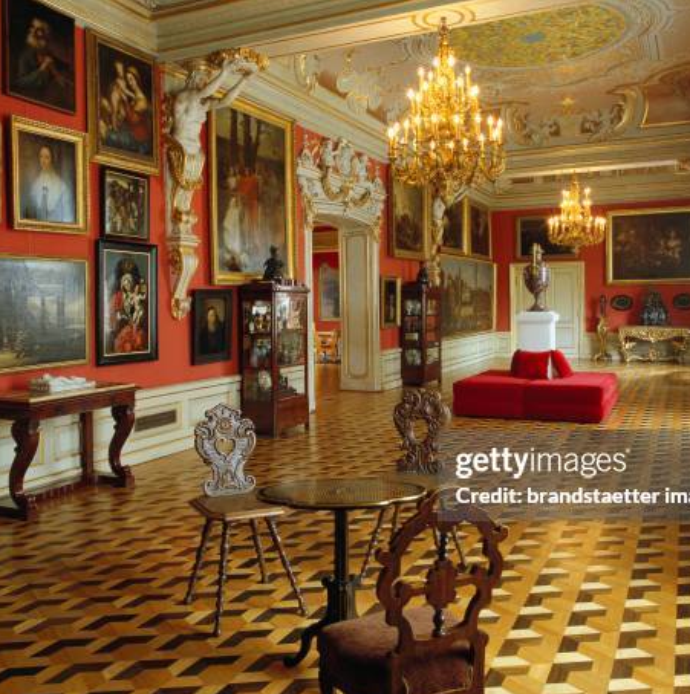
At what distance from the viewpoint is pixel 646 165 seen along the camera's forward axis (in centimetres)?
1739

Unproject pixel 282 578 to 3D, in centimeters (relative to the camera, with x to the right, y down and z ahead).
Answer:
(-43, 157, 511)

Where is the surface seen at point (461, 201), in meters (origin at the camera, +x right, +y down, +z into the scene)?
(3.04, -3.83, 19.20)

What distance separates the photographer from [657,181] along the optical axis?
803 inches

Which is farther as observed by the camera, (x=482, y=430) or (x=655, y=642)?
(x=482, y=430)

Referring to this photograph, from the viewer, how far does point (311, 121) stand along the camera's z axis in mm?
12043

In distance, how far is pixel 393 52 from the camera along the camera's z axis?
1193 cm

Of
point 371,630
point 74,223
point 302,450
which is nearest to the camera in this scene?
point 371,630

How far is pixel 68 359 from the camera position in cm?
778

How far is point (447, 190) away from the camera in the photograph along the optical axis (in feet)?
25.8

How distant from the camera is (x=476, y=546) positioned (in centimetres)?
583

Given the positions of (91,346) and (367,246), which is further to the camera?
(367,246)

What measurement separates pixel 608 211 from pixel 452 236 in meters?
5.56

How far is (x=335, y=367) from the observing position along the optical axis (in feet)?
64.7

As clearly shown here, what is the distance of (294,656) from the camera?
3.93 meters

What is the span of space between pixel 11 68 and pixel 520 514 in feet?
20.8

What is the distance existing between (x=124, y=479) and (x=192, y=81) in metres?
4.76

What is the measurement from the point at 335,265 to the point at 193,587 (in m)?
18.7

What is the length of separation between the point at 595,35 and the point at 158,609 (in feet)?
35.9

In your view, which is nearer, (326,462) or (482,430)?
(326,462)

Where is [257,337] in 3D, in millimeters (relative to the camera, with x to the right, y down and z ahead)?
(-1205, -142, 10271)

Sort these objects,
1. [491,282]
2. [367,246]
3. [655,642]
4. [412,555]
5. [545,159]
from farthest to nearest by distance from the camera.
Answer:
[491,282] > [545,159] > [367,246] > [412,555] > [655,642]

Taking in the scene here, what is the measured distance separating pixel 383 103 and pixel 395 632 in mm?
12504
